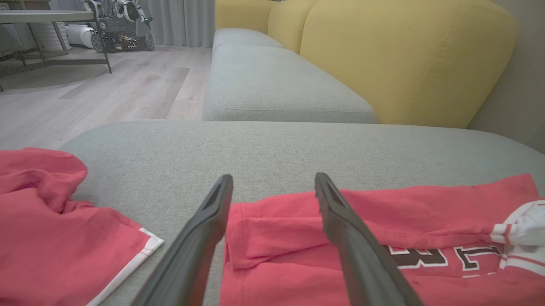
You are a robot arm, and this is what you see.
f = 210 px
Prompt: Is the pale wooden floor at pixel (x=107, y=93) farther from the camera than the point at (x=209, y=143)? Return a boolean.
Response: True

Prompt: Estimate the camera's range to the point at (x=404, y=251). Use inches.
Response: 7.9 inches.

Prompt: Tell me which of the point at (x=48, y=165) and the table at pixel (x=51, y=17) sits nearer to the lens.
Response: The point at (x=48, y=165), by the look of it.

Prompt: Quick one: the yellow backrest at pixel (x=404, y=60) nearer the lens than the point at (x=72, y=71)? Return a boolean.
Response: True

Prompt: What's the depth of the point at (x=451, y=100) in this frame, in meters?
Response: Around 0.623 meters.

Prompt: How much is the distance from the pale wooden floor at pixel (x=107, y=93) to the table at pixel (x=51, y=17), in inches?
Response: Approximately 24.4 inches.

